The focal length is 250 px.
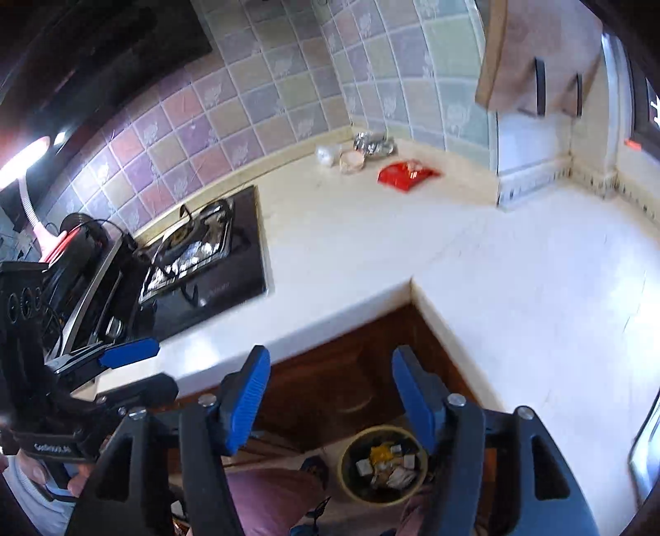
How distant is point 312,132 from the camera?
62.8 cm

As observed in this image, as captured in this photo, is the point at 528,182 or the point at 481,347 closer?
the point at 481,347

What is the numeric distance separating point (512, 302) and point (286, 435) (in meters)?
0.59

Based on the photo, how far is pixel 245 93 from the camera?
501 millimetres

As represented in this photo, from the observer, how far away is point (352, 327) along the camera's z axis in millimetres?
286

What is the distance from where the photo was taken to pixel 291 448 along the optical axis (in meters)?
0.67

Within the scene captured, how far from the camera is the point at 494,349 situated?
0.587ft

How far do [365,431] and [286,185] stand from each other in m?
0.67

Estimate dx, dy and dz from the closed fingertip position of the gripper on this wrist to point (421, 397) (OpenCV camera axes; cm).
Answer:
(3.1, 0.5, -4.9)

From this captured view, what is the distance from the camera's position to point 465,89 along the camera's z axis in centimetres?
24.3

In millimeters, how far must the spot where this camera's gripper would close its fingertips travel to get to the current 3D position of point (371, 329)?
203

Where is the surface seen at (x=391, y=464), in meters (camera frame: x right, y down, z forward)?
(0.190, 0.576, 0.625)

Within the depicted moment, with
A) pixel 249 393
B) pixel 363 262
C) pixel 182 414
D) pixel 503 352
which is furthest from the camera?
pixel 363 262

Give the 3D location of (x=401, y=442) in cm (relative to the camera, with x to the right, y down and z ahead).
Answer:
(22.4, 51.6, 66.9)

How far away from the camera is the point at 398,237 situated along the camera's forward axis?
12.17 inches

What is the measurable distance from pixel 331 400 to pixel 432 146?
20.69 inches

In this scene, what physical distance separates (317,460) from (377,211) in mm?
844

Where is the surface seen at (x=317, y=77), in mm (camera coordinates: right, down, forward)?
(-37, -553, 522)

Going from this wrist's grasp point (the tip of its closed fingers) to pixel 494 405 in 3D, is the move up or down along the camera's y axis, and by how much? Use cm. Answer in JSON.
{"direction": "down", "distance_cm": 6.5}

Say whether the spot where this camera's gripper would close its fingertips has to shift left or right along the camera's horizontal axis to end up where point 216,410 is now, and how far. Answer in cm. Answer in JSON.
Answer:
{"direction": "left", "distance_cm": 4.0}

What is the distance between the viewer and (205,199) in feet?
2.13

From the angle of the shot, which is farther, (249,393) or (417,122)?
(417,122)

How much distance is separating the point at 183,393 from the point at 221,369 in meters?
0.09

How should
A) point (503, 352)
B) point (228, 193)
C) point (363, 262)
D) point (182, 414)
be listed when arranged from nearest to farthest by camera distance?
point (182, 414) → point (503, 352) → point (363, 262) → point (228, 193)

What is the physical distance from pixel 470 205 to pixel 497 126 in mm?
127

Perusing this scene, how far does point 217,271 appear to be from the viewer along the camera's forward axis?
37.1 centimetres

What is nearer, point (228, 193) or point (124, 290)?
point (124, 290)
